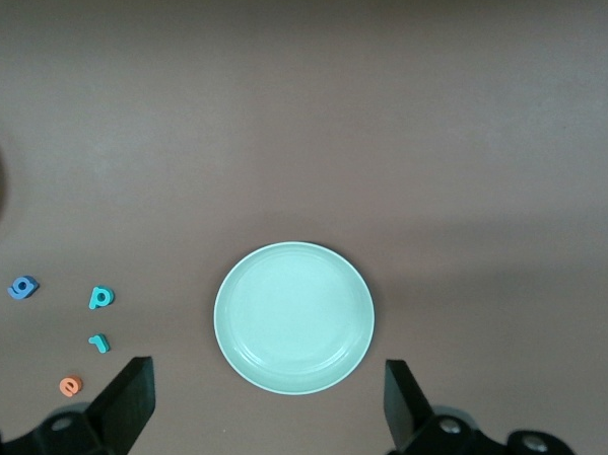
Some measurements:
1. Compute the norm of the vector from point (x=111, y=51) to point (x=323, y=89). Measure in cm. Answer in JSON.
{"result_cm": 26.1}
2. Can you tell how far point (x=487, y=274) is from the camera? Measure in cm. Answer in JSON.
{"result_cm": 50.0}
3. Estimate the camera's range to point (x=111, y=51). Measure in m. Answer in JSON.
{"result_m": 0.467}
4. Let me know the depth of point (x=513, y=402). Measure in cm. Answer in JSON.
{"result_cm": 52.3}
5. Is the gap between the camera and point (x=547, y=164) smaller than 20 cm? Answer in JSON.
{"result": false}
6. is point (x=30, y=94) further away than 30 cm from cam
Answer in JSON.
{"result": true}
